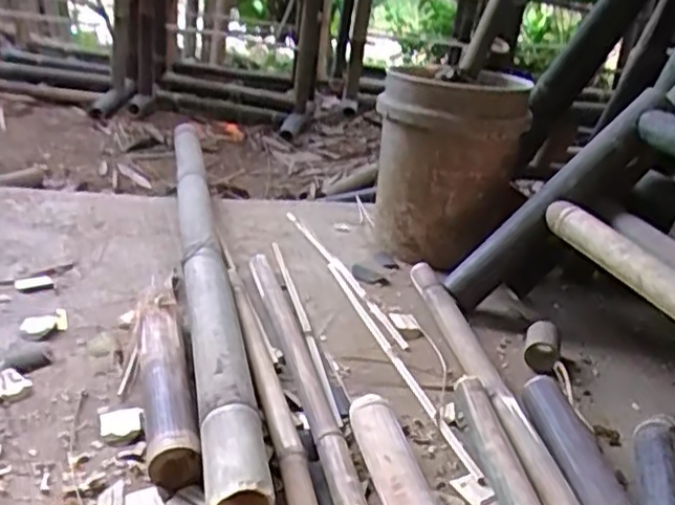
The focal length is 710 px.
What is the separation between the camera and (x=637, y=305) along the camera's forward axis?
1334 mm

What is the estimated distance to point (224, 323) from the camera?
3.162 feet

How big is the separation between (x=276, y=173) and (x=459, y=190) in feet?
3.60

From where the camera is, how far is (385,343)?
1.12 metres

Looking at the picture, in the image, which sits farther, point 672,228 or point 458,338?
point 672,228

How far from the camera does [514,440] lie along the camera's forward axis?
87.3 cm

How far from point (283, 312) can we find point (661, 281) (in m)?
0.55

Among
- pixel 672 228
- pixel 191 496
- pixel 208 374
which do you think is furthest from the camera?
pixel 672 228

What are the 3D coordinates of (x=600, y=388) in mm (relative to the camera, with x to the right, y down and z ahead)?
(403, 209, 1087)

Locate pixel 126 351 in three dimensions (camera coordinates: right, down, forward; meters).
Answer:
(-0.307, 0.144, 1.018)

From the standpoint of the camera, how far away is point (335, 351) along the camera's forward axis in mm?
1093

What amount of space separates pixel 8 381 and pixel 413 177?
78.7 centimetres

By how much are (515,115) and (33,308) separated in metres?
0.89

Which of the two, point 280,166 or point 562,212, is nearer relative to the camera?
point 562,212

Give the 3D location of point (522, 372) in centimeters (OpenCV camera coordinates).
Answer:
(28.6, 18.6, 109.4)

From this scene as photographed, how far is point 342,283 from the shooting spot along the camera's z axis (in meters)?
1.30

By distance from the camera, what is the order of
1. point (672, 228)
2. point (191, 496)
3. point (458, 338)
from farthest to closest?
1. point (672, 228)
2. point (458, 338)
3. point (191, 496)

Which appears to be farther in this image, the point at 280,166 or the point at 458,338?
the point at 280,166

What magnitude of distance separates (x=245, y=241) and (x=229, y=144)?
1.13 metres

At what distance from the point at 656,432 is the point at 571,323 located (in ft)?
1.21

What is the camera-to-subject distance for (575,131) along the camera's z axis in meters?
1.95

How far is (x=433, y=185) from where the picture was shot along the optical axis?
1.34 meters

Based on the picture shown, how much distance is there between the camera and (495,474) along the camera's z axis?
840mm
